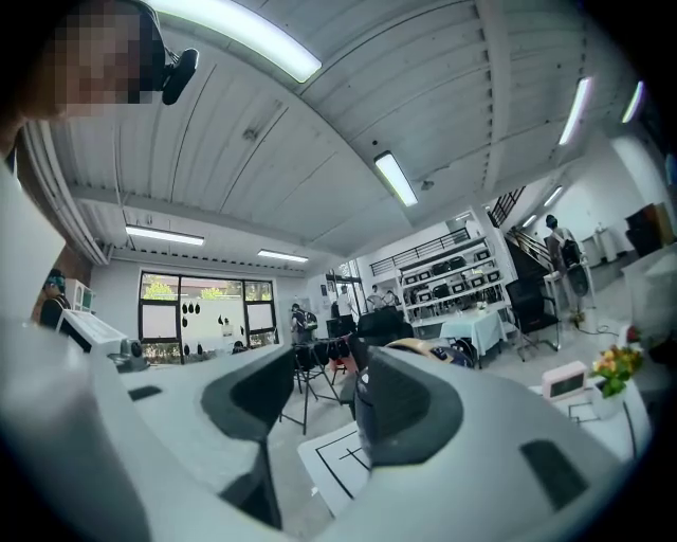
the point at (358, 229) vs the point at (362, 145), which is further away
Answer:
point at (358, 229)
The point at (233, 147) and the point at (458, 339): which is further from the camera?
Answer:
point at (458, 339)
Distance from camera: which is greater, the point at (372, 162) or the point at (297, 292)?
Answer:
point at (297, 292)
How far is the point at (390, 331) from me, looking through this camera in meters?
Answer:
1.14
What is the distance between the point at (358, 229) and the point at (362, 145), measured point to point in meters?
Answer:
1.96
